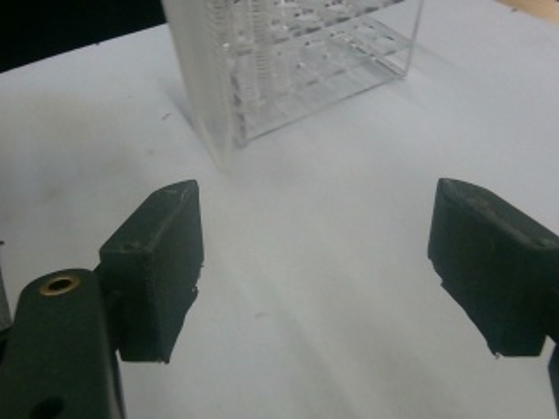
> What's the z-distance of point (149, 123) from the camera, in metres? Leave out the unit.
0.294
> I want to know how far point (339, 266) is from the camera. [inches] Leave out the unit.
8.0
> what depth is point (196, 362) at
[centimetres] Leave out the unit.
17.7
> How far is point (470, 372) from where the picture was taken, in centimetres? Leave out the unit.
16.6
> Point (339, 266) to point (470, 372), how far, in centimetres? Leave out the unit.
7.8
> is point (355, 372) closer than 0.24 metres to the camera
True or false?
true
